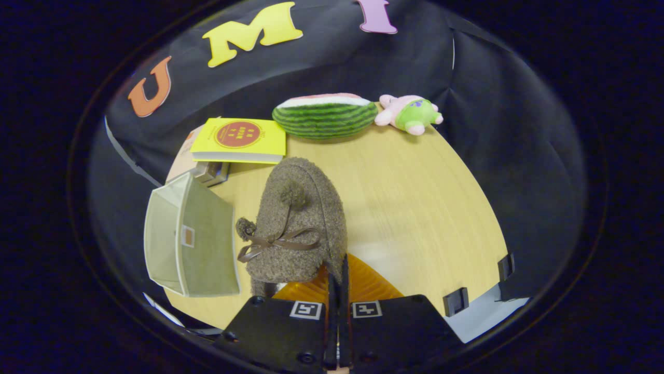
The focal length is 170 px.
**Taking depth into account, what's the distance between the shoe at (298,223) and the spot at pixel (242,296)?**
13.4 in.

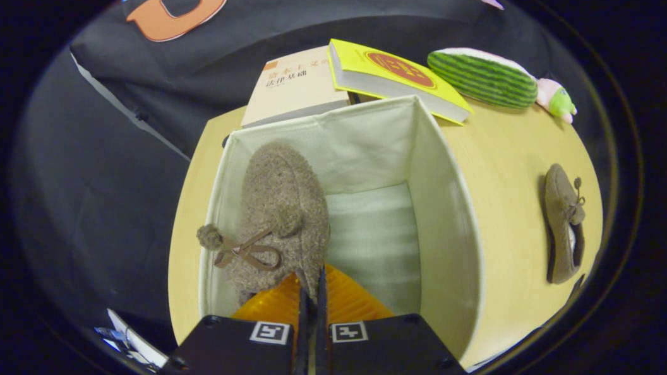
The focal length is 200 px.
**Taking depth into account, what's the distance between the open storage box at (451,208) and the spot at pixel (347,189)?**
6.6 in.

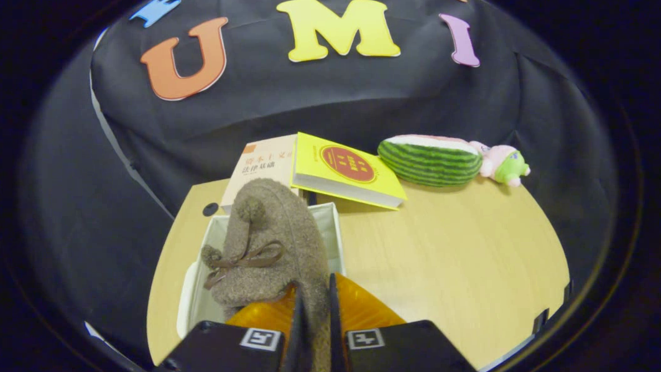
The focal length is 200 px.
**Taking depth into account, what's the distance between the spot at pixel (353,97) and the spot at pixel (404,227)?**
18.1 in.

